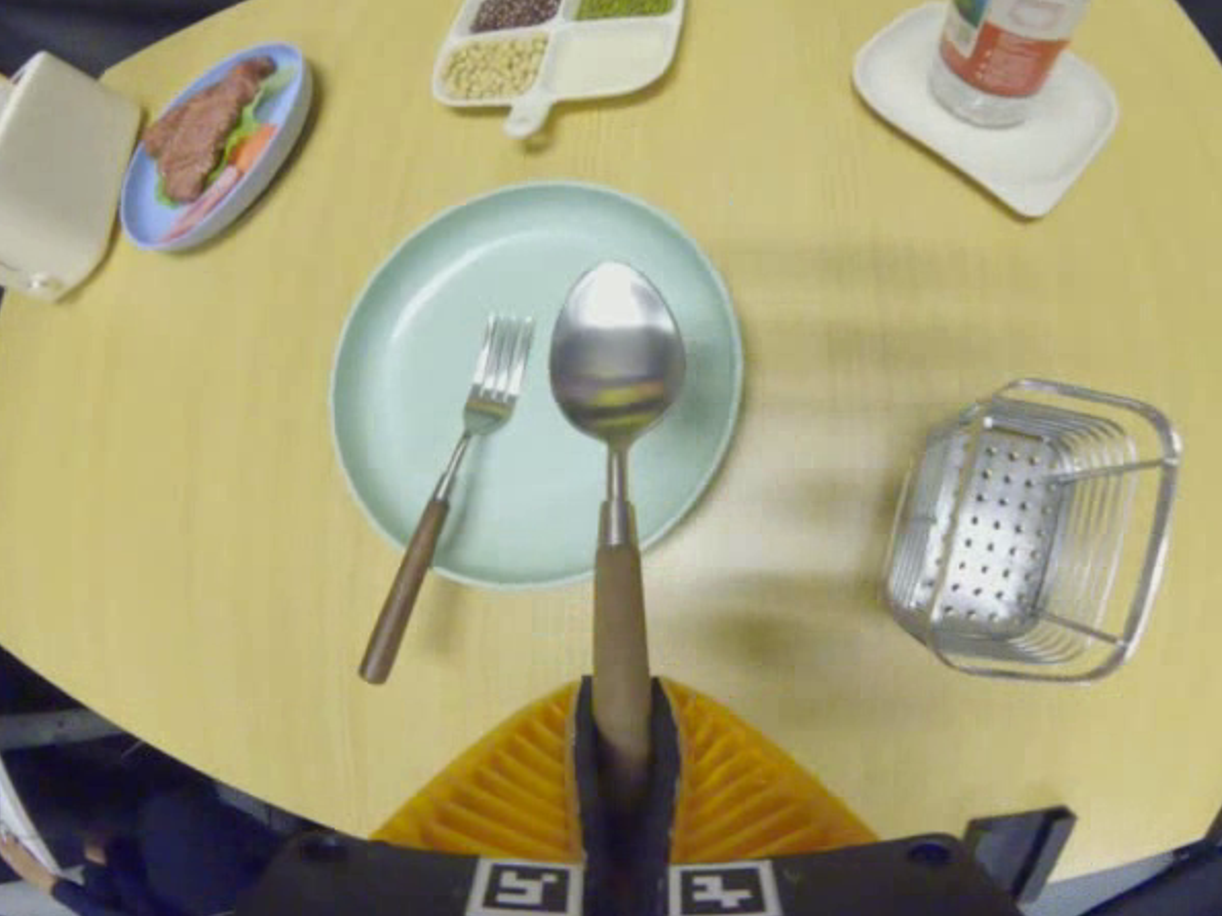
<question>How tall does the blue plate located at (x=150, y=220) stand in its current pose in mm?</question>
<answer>38 millimeters</answer>
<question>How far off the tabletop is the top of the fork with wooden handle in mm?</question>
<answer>54 millimeters</answer>
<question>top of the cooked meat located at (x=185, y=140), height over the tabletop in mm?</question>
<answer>55 millimeters</answer>
